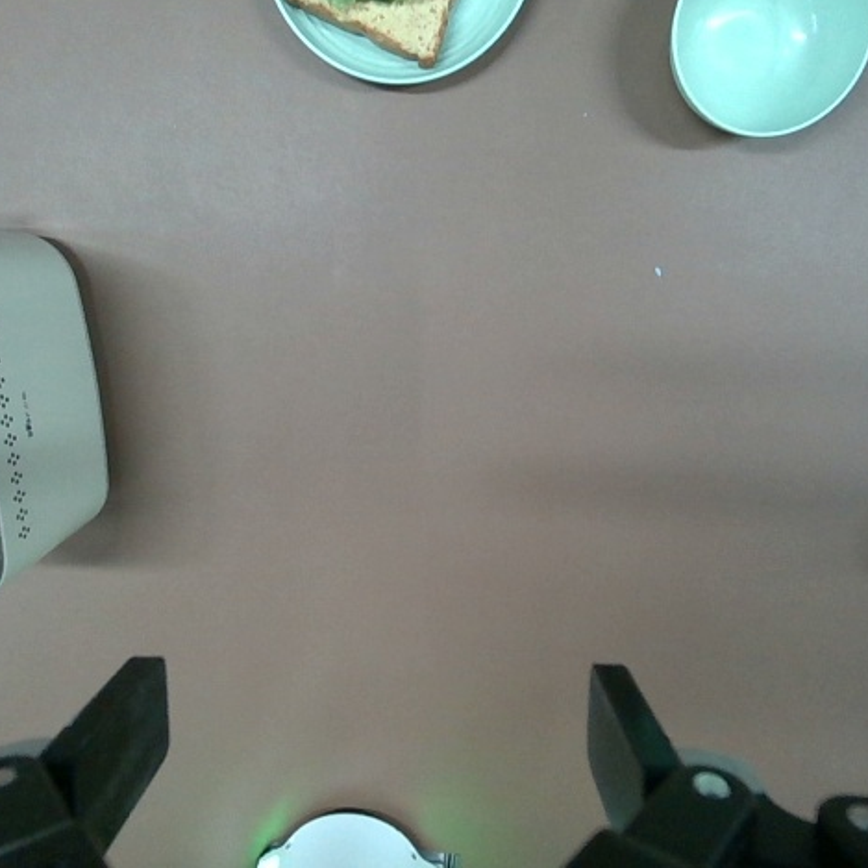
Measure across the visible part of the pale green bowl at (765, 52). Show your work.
Actual span ≈ 12.9 cm
Edges: (672, 58), (867, 58)
Apparent span = 867 - 672 = 195 px
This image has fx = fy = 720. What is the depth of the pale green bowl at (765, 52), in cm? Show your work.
Depth = focal length × actual span / apparent span = 720 × 12.9 / 195 = 47.6 cm
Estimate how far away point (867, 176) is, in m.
0.549
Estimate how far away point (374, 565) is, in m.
0.646
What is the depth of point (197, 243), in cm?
58.0
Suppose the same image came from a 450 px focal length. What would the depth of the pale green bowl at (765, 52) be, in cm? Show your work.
Depth = focal length × actual span / apparent span = 450 × 12.9 / 195 = 29.8 cm
